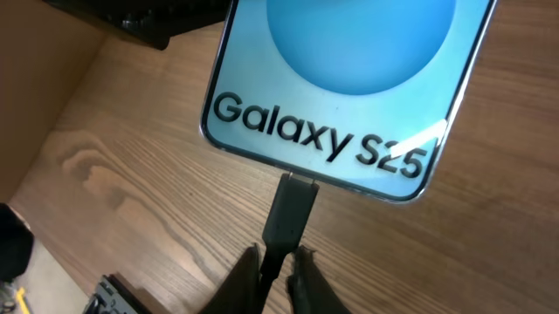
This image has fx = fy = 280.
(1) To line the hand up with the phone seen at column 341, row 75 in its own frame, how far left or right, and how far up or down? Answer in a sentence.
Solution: You'd move 18mm to the right and 59mm up.
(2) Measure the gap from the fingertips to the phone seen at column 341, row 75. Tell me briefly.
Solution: Roughly 62mm.
